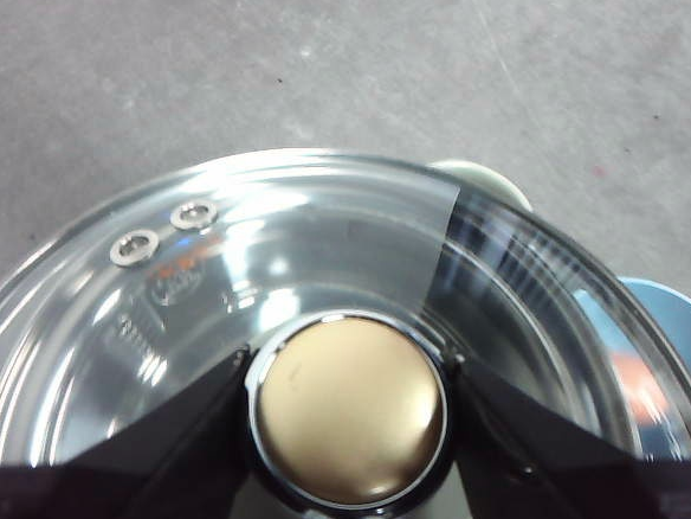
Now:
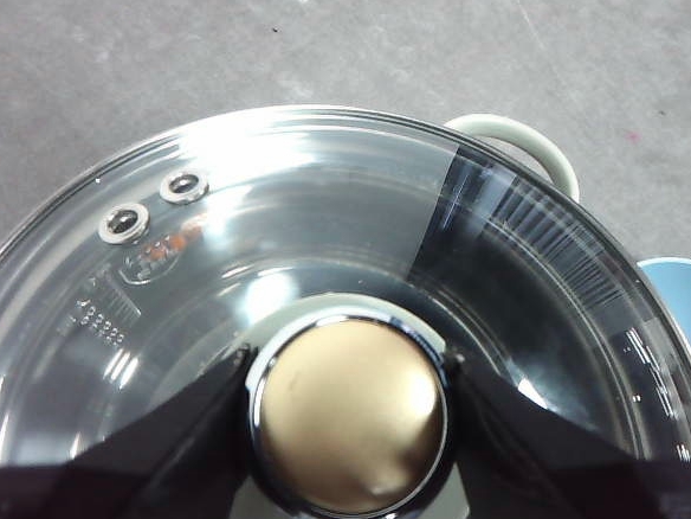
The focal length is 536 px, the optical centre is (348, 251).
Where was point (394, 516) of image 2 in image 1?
moved
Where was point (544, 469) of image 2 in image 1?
on the gripper
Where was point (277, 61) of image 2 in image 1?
[282, 107]
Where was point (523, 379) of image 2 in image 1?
hidden
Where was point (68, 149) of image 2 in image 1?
[98, 186]
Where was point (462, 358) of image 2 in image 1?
on the gripper
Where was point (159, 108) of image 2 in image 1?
[178, 150]
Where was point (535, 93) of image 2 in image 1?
[511, 133]
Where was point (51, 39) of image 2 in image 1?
[83, 90]
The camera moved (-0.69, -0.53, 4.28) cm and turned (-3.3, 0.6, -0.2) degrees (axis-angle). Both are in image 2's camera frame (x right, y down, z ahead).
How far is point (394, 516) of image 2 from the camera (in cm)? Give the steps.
Match in image 1: it moved, so can't triangulate
Depth by eye: about 9.9 cm
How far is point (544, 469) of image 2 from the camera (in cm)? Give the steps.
Match in image 1: it moves with the camera, so can't triangulate
Depth by eye: about 7.6 cm
